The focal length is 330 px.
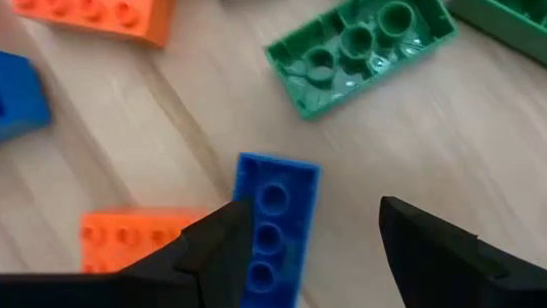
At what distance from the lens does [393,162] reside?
0.454 ft

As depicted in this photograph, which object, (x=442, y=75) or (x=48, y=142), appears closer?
(x=442, y=75)

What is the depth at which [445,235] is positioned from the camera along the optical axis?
74 millimetres

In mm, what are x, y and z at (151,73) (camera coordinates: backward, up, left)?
(-157, 38, 57)

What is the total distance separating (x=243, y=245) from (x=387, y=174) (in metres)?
0.08

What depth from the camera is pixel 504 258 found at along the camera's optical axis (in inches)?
2.47

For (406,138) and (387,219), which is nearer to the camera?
(387,219)

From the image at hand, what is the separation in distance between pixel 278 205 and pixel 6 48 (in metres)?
0.16

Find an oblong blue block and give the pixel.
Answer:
(273, 238)

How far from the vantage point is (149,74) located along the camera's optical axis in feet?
0.51

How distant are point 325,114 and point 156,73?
8.1 centimetres

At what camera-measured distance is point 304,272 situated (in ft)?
0.48

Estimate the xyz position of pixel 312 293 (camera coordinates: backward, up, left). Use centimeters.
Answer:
(-14.8, -6.2, -1.8)

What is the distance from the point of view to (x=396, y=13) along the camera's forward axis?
4.55 inches

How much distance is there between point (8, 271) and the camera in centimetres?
17.6

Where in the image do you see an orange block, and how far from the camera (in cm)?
(130,240), 14.2 cm

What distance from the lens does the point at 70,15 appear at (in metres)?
0.14

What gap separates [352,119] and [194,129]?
0.07 meters

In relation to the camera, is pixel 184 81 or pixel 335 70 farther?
pixel 184 81
